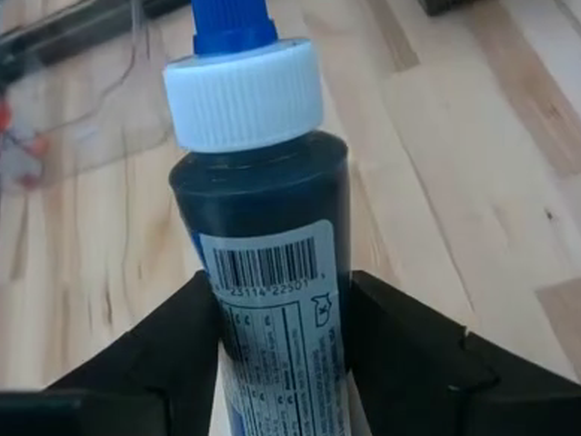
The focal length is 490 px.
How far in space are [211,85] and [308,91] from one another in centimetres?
1.7

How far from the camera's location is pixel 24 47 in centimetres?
62.3

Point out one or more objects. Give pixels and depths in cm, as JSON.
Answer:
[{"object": "dark blue bottle", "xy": [262, 230], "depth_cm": 8.1}]

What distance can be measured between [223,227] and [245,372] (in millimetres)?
31

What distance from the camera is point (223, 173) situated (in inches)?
3.19

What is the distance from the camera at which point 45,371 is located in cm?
43.1

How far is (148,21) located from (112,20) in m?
0.050

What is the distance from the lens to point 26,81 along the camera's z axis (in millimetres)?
615

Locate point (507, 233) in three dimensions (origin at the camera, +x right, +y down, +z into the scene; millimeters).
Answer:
(163, 12, 386)

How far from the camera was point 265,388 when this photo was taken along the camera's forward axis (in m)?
0.094

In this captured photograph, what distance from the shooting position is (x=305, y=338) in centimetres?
9.0

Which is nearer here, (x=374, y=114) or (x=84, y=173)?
(x=374, y=114)

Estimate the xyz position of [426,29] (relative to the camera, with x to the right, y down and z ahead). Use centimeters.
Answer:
(13.2, -18.6, 48.5)

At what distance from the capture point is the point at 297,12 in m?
0.539

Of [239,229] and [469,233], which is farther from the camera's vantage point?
[469,233]

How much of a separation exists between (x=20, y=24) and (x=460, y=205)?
661 mm

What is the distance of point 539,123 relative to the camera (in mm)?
416
